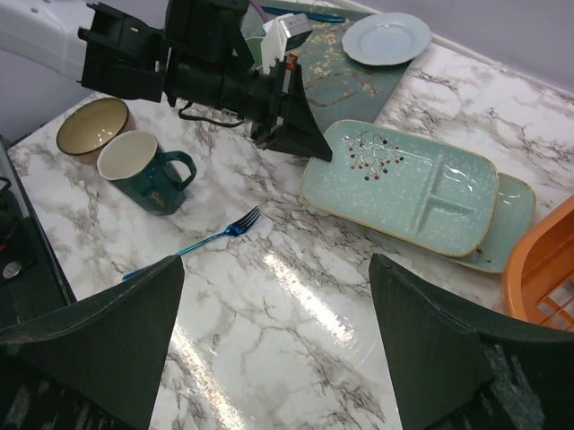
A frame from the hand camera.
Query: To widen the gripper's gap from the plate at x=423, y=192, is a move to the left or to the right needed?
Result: left
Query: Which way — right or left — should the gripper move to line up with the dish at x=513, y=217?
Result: right
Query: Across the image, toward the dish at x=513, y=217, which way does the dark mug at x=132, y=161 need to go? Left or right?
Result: right
